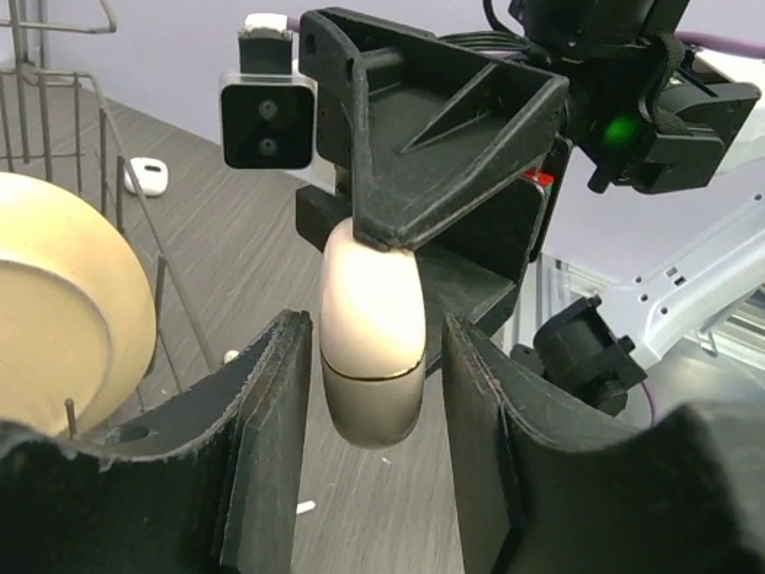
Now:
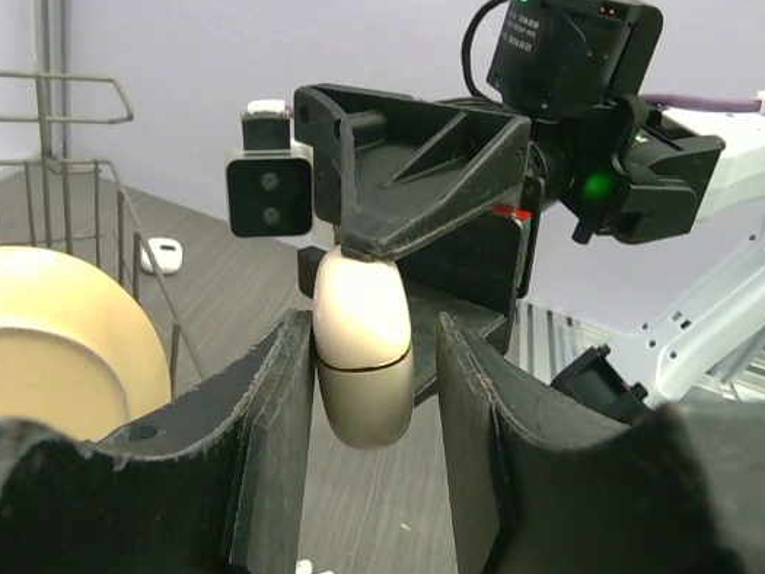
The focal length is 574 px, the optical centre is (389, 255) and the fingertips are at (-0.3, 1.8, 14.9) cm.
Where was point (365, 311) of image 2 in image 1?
[379, 313]
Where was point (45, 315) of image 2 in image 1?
[23, 246]
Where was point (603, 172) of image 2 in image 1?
[628, 118]
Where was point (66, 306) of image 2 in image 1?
[45, 237]
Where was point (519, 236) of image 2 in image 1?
[539, 203]
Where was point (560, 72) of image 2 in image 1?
[592, 6]
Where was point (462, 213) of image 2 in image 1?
[487, 189]
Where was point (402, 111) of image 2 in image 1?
[423, 52]
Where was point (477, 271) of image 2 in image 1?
[488, 233]
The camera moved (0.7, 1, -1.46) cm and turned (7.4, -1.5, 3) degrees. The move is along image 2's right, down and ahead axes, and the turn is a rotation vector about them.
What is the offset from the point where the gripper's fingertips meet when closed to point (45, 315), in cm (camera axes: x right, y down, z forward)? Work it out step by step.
Same point in image 1: (23, 246)
Lens distortion: small
Without the rotation = (23, 246) rotated by (-7.4, 1.5, -3) degrees = (43, 339)
Shift in y = 339 - 315 = 24 px
Pixels from centre = 339 - 255 = 84 px
Depth = (focal length * move down - pixels from centre * move ahead) / shift = (574 * 1 - 84 * (-1.46)) / 24 = (574 - (-122.64)) / 24 = 696.64 / 24 = 29.0 cm
Right of the camera ≈ -17.6 cm
Down from the camera ≈ 3.1 cm
From the fingertips = (right, down, depth) - fingertips = (-17.6, 3.1, 29.0) - (-0.3, 1.8, 14.9) = (-17.3, 1.3, 14.1) cm
Between the fingers? no
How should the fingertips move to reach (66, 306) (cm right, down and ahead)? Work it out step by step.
Same point in image 1: (45, 237)
Lens distortion: small
Without the rotation = (45, 237) rotated by (-7.4, 1.5, -3) degrees = (65, 329)
Shift in y = 329 - 306 = 23 px
Pixels from centre = 329 - 255 = 74 px
Depth = (focal length * move down - pixels from centre * move ahead) / shift = (574 * 1 - 74 * (-1.46)) / 23 = (574 - (-108.04)) / 23 = 682.04 / 23 = 29.7 cm
Right of the camera ≈ -16.9 cm
Down from the camera ≈ 2.7 cm
From the fingertips = (right, down, depth) - fingertips = (-16.9, 2.7, 29.7) - (-0.3, 1.8, 14.9) = (-16.6, 0.9, 14.8) cm
Between the fingers? no
